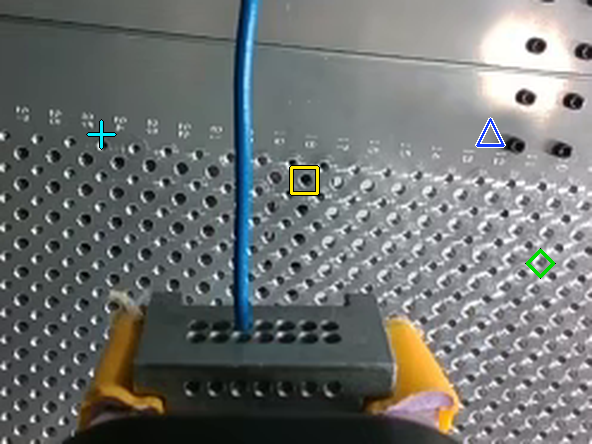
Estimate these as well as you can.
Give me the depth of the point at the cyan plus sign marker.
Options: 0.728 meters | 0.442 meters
0.442 meters
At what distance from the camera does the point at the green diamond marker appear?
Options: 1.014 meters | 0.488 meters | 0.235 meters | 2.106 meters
0.488 meters
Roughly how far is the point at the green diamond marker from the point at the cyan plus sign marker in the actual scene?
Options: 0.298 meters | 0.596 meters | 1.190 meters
0.298 meters
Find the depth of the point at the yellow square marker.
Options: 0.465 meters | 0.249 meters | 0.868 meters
0.465 meters
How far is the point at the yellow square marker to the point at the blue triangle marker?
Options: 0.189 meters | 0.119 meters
0.119 meters
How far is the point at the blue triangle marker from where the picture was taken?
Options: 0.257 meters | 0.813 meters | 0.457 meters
0.457 meters
